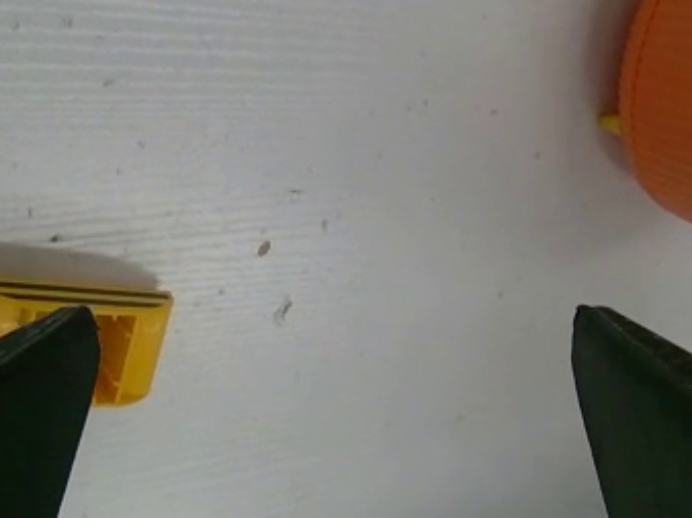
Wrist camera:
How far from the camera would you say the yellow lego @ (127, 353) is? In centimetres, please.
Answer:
It's 23.9 centimetres away.
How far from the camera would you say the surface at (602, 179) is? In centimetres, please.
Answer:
It's 36.3 centimetres away.
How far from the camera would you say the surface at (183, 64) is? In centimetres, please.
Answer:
It's 23.9 centimetres away.
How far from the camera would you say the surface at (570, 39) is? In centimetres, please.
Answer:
It's 32.1 centimetres away.
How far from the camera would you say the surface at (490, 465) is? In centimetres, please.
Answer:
It's 39.7 centimetres away.
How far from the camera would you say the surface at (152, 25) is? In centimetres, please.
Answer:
It's 22.9 centimetres away.
